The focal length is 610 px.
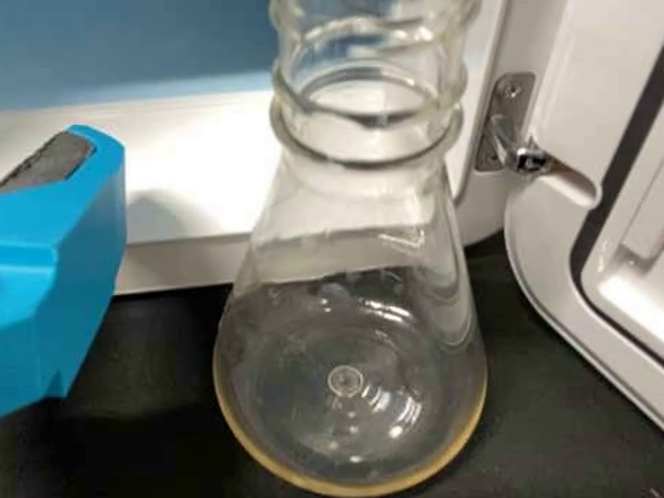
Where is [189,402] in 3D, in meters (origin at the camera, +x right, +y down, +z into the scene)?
(-0.046, 0.050, 0.198)

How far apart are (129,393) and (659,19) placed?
0.18 m

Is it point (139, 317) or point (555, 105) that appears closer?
point (555, 105)

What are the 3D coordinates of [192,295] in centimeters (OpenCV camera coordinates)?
(-5.2, 1.7, 22.7)

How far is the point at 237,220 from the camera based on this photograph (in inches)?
8.16

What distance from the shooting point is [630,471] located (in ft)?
0.61

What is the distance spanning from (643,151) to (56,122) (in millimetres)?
209

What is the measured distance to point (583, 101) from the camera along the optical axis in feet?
0.56

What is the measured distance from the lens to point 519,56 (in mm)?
181

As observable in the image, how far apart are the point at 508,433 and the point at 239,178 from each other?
12.3 cm

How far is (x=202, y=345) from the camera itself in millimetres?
214

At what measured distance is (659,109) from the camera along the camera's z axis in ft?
0.51

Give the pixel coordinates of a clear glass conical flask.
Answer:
(353,336)

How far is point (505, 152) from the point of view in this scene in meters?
0.20

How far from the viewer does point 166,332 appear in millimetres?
217

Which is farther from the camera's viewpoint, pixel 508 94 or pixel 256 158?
pixel 256 158

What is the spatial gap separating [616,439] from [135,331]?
0.16 metres

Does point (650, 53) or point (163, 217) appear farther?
point (163, 217)
